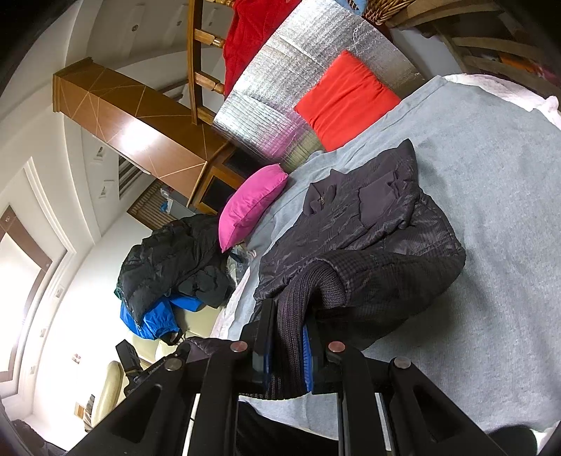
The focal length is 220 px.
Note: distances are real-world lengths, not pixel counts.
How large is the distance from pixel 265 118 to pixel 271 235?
66.0cm

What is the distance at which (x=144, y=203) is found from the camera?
4.21 m

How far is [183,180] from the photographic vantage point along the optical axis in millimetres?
1230

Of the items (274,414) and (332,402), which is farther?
(274,414)

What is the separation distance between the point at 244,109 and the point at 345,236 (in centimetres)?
99.8

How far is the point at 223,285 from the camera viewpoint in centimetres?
89.5

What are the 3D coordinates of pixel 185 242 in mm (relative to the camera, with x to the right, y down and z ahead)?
(-480, -27, 958)

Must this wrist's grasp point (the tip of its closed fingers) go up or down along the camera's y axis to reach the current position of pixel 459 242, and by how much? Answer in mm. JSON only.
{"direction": "up", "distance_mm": 43}

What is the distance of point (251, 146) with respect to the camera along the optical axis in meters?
1.17

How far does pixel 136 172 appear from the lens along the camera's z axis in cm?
355.4

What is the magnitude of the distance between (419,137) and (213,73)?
13.259 ft

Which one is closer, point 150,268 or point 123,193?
point 150,268

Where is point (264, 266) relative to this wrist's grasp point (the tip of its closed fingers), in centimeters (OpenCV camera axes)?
(-6.6, 1.8, 52.2)

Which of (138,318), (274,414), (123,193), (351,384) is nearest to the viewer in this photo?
(351,384)

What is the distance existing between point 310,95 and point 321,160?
15.21 inches

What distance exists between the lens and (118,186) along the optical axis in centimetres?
321.4

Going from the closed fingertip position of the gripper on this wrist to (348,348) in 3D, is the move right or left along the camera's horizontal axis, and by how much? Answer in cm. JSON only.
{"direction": "right", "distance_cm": 2.3}

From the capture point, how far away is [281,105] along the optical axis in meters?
0.93

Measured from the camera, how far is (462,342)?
0.16 metres

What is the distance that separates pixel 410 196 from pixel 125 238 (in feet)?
16.65

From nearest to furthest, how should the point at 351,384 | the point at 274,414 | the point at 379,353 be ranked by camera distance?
the point at 351,384
the point at 379,353
the point at 274,414

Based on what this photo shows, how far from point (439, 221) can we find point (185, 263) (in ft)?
3.03

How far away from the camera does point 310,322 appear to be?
0.315 ft

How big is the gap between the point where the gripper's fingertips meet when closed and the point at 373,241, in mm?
240

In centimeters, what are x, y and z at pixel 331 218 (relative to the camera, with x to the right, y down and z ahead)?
(9.9, -6.6, 46.2)

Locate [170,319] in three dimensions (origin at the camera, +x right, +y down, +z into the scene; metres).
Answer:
(-0.501, 0.306, 0.810)

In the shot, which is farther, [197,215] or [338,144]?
[197,215]
